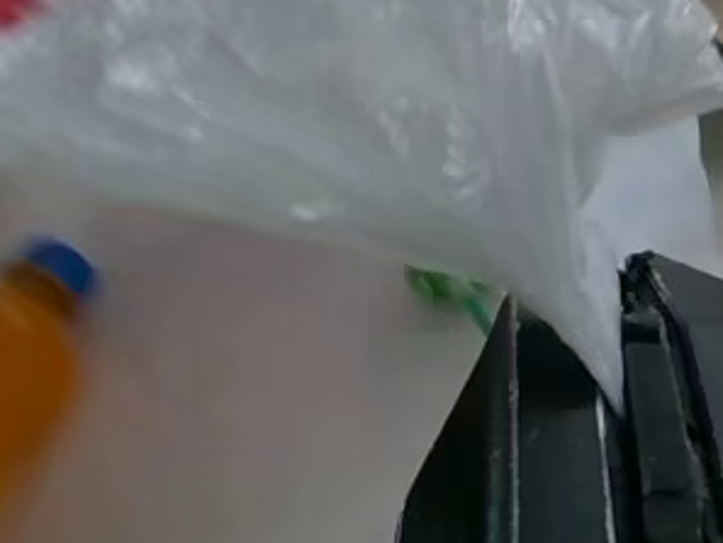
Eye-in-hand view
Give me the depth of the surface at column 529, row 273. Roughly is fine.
8 centimetres

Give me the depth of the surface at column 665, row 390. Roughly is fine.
7 centimetres

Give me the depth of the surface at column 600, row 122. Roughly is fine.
9 centimetres

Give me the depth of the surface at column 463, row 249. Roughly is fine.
8 centimetres

